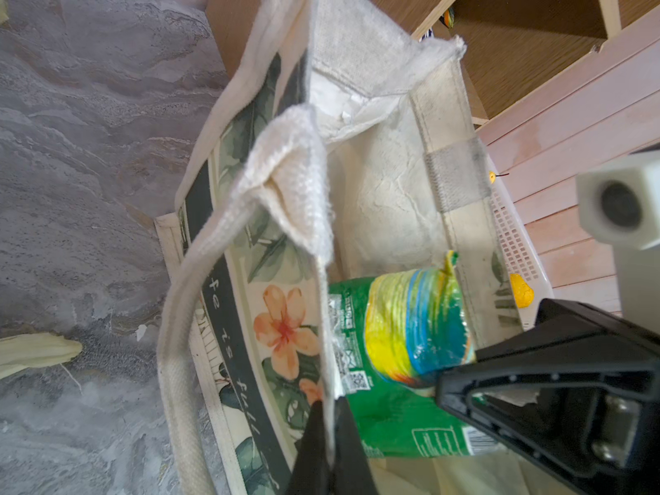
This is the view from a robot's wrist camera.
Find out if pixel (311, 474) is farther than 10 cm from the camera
No.

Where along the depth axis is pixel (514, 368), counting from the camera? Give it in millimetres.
121 mm.

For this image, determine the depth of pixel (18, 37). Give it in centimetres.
25.4 cm.

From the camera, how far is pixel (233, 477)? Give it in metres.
0.242 m.

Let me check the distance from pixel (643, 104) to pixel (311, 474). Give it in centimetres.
71.9 cm.

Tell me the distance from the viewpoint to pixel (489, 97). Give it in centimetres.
43.5 cm.

